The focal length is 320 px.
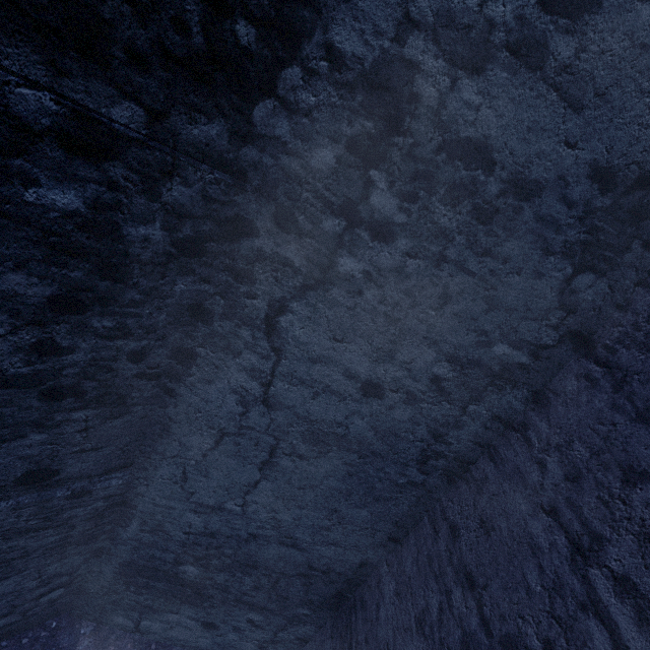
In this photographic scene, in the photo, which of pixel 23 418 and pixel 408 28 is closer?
pixel 408 28

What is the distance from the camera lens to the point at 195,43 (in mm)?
1336

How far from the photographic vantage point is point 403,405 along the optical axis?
242 centimetres

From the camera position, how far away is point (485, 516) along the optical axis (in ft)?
7.64

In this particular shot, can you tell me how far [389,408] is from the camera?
7.98ft

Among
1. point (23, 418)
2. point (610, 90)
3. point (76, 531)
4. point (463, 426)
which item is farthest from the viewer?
point (76, 531)

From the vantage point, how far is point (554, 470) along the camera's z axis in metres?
2.04

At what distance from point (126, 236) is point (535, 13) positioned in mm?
2257

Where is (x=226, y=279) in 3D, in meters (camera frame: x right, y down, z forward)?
(-0.61, -0.28, 2.04)

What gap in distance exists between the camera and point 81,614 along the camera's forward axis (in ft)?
11.3

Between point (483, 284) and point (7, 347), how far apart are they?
8.75 feet

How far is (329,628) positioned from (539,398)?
3195 millimetres

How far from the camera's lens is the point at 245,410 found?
7.98 feet

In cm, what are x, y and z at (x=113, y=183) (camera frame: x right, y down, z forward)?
(-96, -65, 148)

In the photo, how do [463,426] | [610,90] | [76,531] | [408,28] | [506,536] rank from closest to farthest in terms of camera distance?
[408,28] → [610,90] → [506,536] → [463,426] → [76,531]

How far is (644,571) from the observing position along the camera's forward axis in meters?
1.49

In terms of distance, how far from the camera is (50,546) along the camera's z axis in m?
2.62

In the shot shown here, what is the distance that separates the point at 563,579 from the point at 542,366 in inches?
48.5

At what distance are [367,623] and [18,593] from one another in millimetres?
2998

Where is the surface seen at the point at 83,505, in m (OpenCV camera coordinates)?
(-1.89, 1.41, 2.55)

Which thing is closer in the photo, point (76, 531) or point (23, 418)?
point (23, 418)

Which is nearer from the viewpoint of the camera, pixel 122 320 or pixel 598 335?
pixel 122 320

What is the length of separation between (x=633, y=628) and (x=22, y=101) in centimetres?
330
